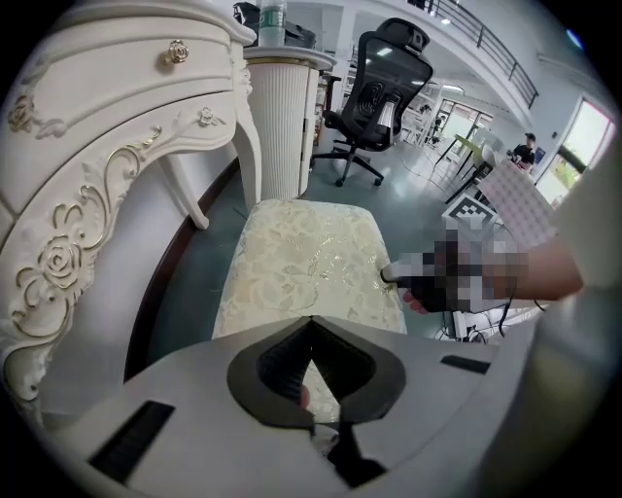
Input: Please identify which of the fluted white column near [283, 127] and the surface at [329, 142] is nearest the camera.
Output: The fluted white column near [283, 127]
